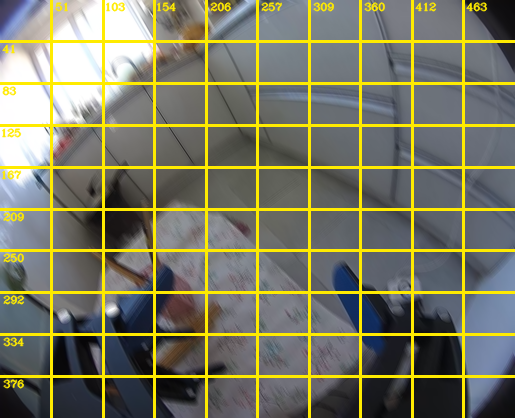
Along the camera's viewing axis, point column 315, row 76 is 463 millimeters out.
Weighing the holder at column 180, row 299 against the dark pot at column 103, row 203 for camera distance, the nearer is the holder.
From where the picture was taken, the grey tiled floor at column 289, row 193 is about 874 millimeters away.
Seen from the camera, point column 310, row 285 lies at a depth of 566 millimeters.
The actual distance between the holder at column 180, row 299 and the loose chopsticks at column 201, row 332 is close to 74 millimeters.
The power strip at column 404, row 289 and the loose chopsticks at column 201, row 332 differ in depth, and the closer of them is the loose chopsticks.
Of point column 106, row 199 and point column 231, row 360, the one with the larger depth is point column 106, row 199.
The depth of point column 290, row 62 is 491 millimeters.
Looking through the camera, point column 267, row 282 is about 340 millimeters away.
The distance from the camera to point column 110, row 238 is 974 millimeters.
